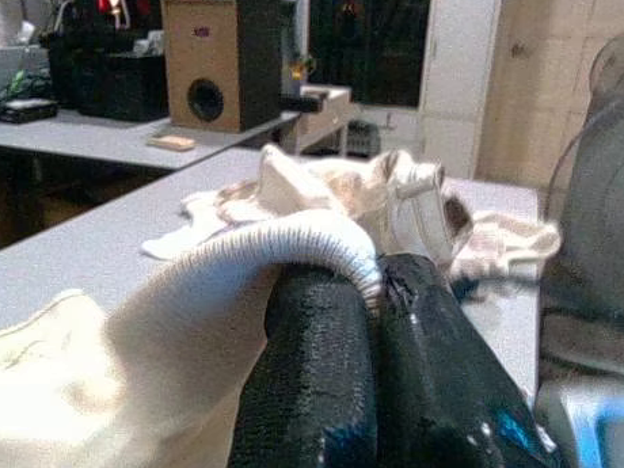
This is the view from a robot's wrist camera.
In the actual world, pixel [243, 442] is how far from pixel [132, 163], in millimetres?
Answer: 998 mm
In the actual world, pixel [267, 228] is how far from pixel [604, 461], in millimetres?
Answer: 153 mm
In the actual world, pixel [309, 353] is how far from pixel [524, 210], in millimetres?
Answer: 837 mm
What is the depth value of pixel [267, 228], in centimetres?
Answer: 8.5 cm
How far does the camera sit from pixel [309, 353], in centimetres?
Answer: 6.4 cm
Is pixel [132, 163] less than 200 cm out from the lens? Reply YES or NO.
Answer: YES
